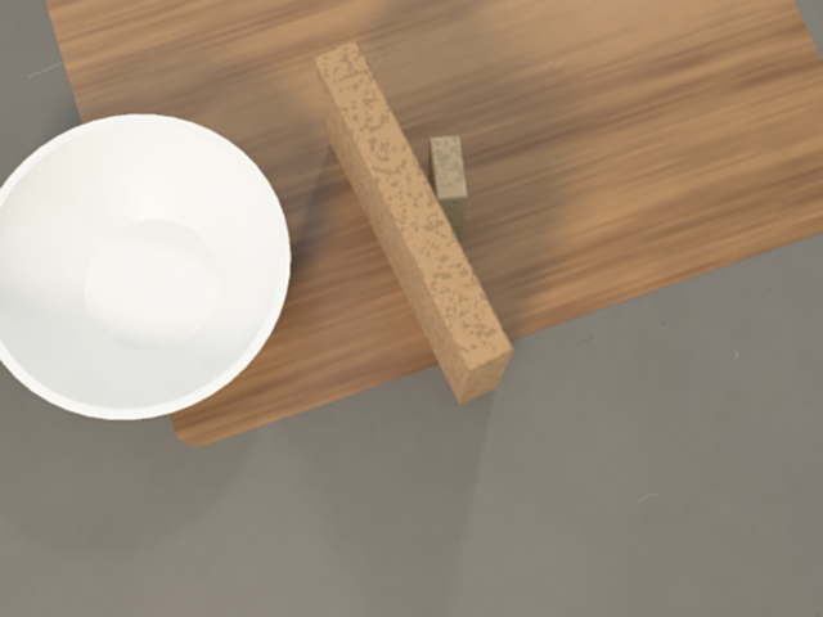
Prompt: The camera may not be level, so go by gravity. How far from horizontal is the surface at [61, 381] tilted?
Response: Around 57°.

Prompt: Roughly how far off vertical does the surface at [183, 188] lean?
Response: Around 49°.

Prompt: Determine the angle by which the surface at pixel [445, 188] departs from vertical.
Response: Around 90°.

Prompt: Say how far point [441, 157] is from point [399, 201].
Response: Around 2 in.

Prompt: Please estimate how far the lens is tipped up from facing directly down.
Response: Around 13°.

